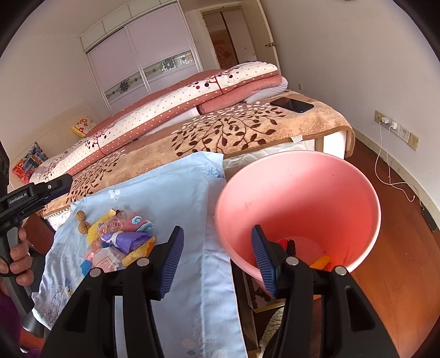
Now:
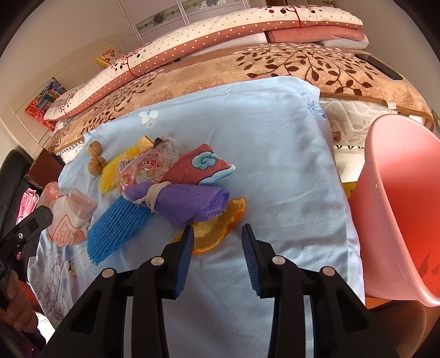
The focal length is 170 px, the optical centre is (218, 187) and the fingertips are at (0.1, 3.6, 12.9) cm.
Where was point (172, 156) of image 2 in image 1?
[124, 220]
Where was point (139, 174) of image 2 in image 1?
[109, 230]
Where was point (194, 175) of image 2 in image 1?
[133, 228]
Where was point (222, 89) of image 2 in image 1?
[157, 171]
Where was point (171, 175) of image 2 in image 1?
[123, 228]
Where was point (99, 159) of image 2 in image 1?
[85, 223]
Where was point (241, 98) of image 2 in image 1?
[166, 177]
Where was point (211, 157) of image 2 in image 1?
[139, 218]
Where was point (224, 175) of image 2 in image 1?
[145, 226]
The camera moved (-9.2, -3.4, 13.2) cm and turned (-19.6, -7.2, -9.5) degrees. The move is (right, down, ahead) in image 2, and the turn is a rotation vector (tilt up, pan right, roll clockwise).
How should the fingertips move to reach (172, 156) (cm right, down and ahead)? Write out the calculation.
Match in image 1: (124, 220)
Lens distortion: too large to triangulate
Depth by eye ≈ 16.8 cm
Right of the camera ≈ -4.7 cm
Down from the camera ≈ -3.1 cm
From the fingertips = (right, down, depth) - fingertips = (-4.7, -3.1, 16.8) - (0.1, 3.6, 12.9) = (-4.8, -6.7, 3.9) cm
Would the fingertips close on that exact spot? no
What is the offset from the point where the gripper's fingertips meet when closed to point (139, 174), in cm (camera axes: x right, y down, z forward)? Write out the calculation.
Match in image 1: (109, 230)
Lens distortion: too large to triangulate
Depth by eye ≈ 14.8 cm
Right of the camera ≈ -7.5 cm
Down from the camera ≈ -1.2 cm
From the fingertips = (right, down, depth) - fingertips = (-7.5, -1.2, 14.8) - (0.1, 3.6, 12.9) = (-7.6, -4.8, 1.9) cm
Would the fingertips close on that exact spot? no
